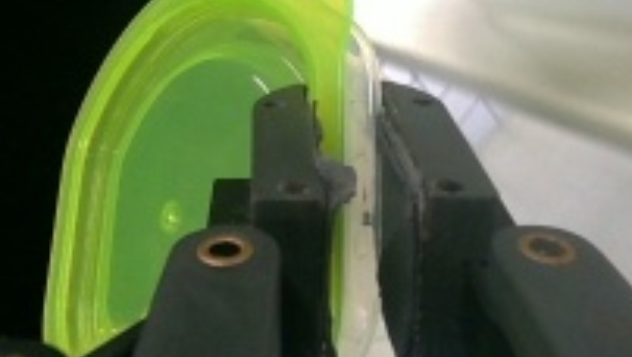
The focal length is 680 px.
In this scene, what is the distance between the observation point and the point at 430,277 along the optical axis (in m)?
0.08

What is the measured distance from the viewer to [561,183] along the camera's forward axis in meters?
0.39

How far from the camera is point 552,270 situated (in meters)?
0.07

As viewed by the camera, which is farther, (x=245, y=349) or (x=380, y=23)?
(x=380, y=23)

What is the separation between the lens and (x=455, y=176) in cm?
8.4

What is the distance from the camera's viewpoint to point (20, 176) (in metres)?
1.13

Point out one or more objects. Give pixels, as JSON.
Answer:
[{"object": "bowl", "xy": [158, 183]}]

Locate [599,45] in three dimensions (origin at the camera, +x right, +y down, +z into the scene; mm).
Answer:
(74, -35, 178)

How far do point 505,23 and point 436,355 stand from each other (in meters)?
0.14

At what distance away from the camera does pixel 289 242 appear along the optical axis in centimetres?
8.2

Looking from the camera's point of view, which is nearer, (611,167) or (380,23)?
(380,23)

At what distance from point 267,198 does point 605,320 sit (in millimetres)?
38

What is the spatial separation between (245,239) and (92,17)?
1.11 m

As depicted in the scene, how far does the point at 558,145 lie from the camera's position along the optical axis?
407 millimetres

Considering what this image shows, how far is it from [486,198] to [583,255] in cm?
1.2

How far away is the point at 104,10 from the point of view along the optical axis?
1.10 metres

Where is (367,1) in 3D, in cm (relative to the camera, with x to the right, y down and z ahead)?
(2.0, -7.0, 26.5)

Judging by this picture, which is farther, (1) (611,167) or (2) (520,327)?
(1) (611,167)
